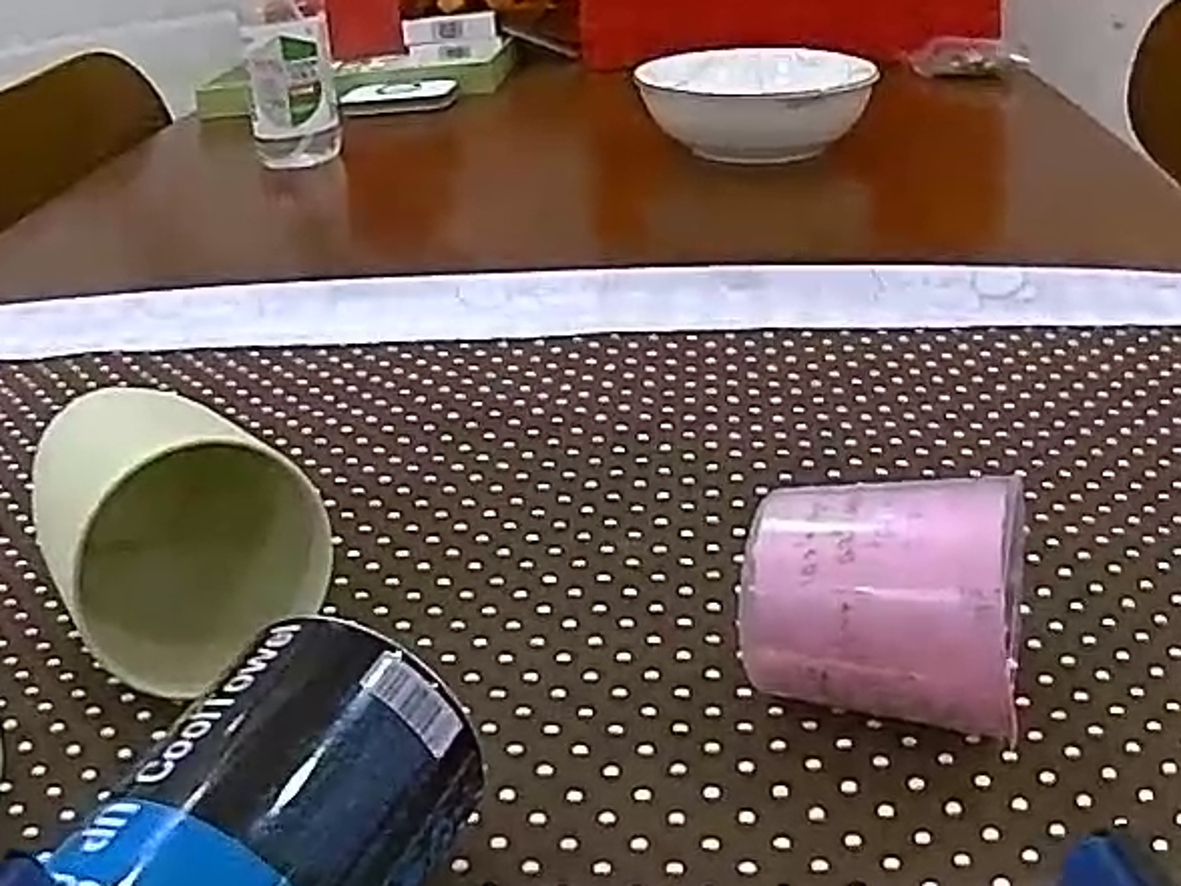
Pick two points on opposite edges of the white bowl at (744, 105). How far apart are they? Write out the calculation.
Actual size ≈ 14.8 cm
Edges: (647, 110), (868, 99)
Size in the image = √((868 − 647)² + (110 − 99)²) = 221 px
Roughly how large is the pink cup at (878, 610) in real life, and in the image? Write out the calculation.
Actual size ≈ 5.7 cm
Edges: (875, 714), (882, 485)
Size in the image = √((882 − 875)² + (714 − 485)²) = 229 px
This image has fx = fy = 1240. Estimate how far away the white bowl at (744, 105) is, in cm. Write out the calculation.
Distance from the camera = focal length × actual size / size in the image = 1240 × 14.8 / 221 = 83.0 cm
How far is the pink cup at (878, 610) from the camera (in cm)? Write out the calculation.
Distance from the camera = focal length × actual size / size in the image = 1240 × 5.7 / 229 = 30.9 cm
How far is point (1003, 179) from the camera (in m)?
0.742
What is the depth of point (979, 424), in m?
0.461
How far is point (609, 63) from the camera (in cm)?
115.5
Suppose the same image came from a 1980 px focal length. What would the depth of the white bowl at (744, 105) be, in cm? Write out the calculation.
Distance from the camera = focal length × actual size / size in the image = 1980 × 14.8 / 221 = 132.6 cm
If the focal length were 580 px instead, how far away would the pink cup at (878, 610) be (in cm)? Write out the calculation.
Distance from the camera = focal length × actual size / size in the image = 580 × 5.7 / 229 = 14.4 cm
